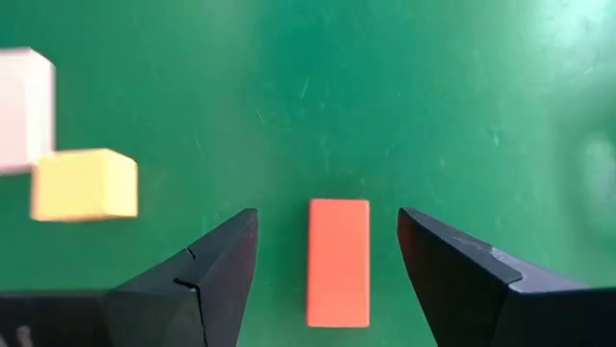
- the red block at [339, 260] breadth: 3.0 centimeters
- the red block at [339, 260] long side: 5.9 centimeters
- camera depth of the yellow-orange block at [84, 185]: 13.6 centimeters
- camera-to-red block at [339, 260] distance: 15.0 centimeters
